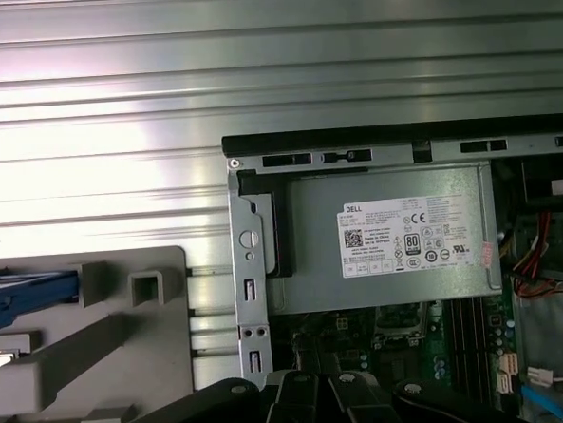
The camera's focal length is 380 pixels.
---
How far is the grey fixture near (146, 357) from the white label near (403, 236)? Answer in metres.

0.277 m

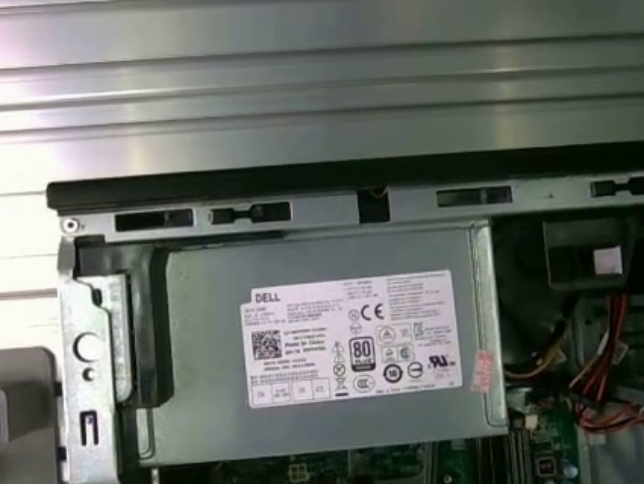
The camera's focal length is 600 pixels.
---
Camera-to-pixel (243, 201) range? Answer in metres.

0.207 m

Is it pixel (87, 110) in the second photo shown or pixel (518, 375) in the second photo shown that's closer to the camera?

pixel (518, 375) in the second photo shown

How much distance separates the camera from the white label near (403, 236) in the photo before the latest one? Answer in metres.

0.215 m

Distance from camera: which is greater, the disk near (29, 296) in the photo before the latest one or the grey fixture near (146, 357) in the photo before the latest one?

the grey fixture

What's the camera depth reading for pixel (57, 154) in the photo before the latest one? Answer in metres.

0.375 m

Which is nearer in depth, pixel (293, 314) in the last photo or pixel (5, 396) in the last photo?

pixel (293, 314) in the last photo

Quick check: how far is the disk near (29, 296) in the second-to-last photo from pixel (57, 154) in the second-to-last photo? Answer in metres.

0.167 m

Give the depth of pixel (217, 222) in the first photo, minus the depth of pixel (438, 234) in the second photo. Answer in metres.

0.152 m

